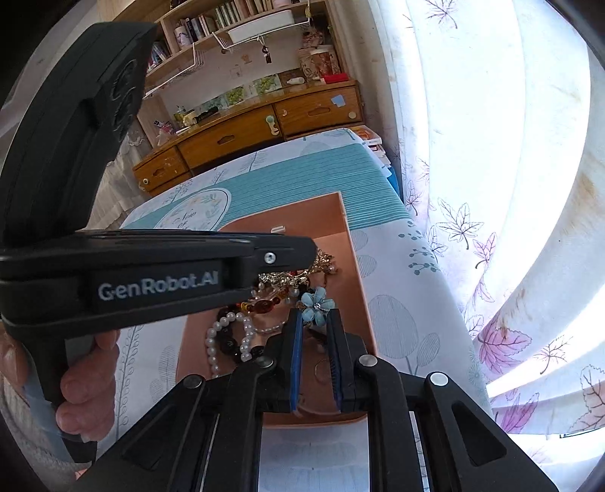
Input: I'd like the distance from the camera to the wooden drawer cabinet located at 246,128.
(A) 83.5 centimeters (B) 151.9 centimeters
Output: (A)
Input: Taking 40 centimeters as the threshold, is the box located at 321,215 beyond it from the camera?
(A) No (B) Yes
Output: (A)
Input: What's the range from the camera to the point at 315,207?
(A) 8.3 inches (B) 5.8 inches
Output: (A)
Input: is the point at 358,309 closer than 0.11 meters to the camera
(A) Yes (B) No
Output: (B)
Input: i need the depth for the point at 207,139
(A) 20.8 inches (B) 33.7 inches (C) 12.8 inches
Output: (B)
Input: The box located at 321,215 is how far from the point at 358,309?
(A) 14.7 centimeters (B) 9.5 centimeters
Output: (B)
